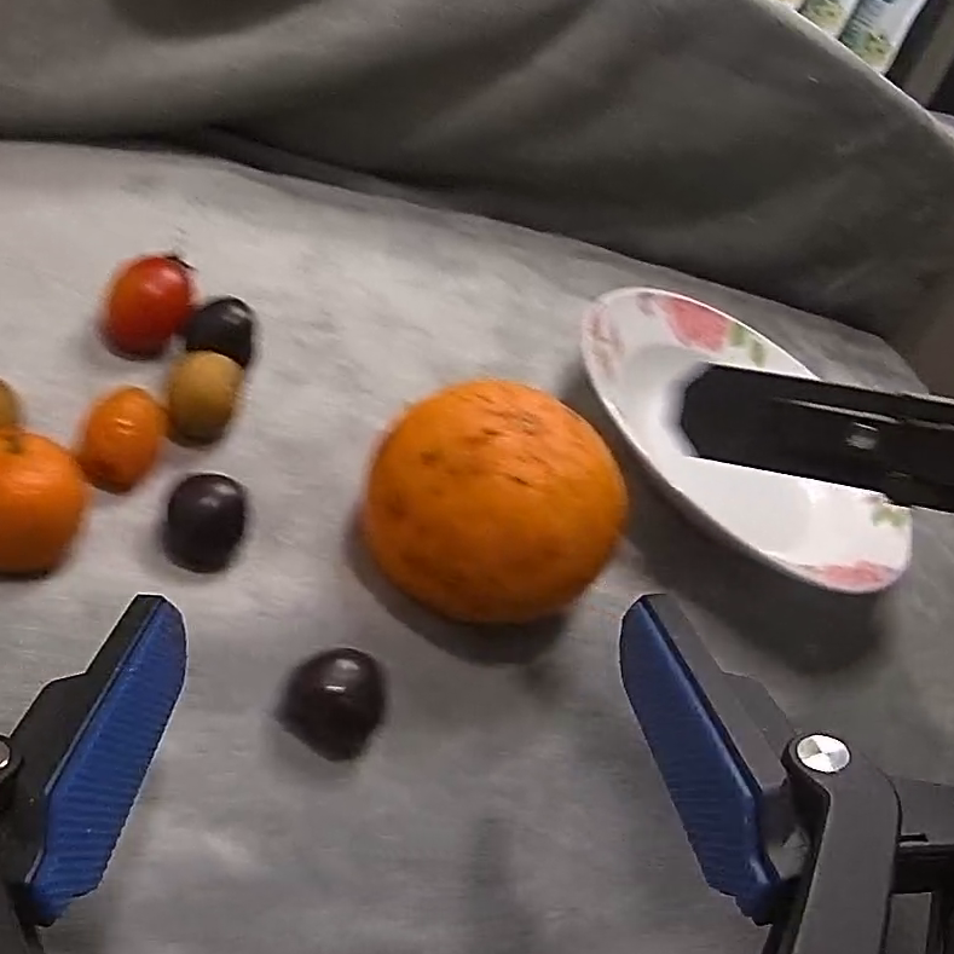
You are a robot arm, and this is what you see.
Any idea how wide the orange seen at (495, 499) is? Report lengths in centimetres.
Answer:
Approx. 6.7 cm.
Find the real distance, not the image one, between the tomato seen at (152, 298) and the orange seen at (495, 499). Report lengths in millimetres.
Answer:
Approx. 132 mm.
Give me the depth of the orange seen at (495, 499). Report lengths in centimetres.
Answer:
Approx. 17.9 cm.
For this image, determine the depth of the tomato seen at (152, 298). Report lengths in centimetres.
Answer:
Approx. 23.3 cm.
